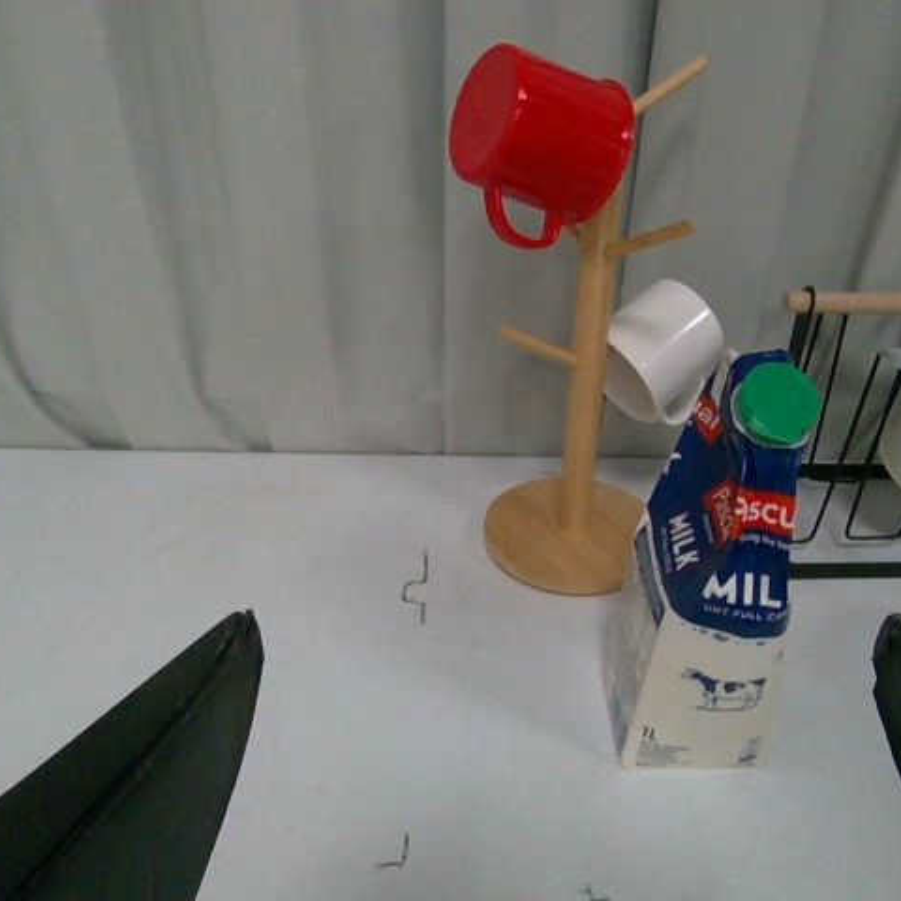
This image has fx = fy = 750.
<question>Rotate this image 180 degrees: would the cup then appear higher than the red mug?</question>
<answer>Yes</answer>
<question>Scrolling through this picture from its lower end, which of the cup or the red mug do you come across first?</question>
<answer>The cup</answer>
